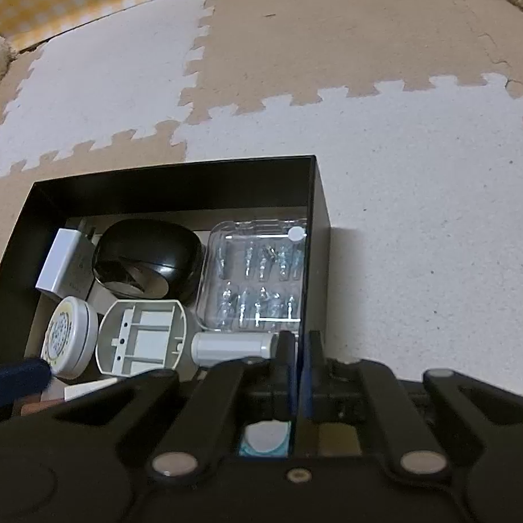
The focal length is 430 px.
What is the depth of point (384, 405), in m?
0.074
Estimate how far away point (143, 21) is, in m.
0.481
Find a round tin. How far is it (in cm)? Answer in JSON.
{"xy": [65, 337], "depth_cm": 22.1}
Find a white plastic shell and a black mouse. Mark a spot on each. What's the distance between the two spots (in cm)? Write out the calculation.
White plastic shell: at (142, 337), depth ≈ 23.5 cm
Black mouse: at (148, 257), depth ≈ 24.7 cm
Gap across the image ≈ 4.8 cm
Depth gap = 24.7 − 23.5 = 1.2 cm
Straight-line distance = √(gap across the image² + depth gap²) = √(4.8² + 1.2²) = 4.9 cm
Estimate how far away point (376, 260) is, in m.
0.256
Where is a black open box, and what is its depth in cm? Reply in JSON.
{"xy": [179, 178], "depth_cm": 23.9}
